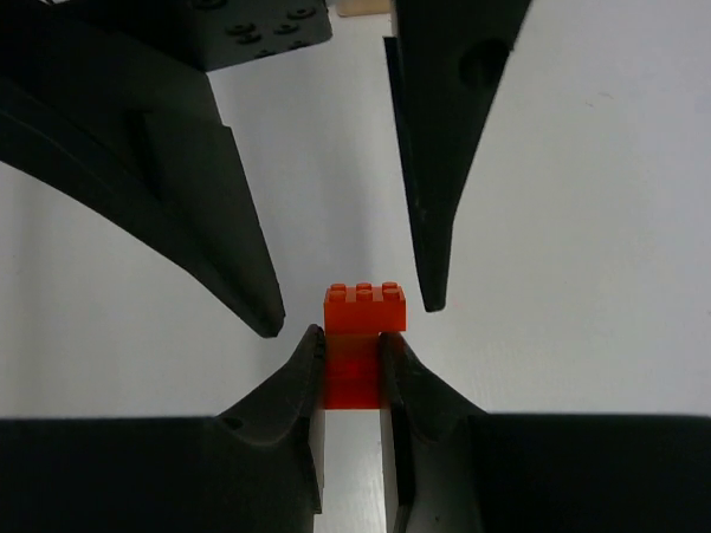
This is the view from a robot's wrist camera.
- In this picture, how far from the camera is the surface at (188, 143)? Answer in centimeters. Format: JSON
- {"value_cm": 10.0}
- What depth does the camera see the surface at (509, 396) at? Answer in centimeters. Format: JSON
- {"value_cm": 31.4}
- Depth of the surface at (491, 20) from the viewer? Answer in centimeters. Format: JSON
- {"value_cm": 6.9}
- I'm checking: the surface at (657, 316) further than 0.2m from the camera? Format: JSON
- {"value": true}
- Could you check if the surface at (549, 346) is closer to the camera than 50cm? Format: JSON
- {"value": true}
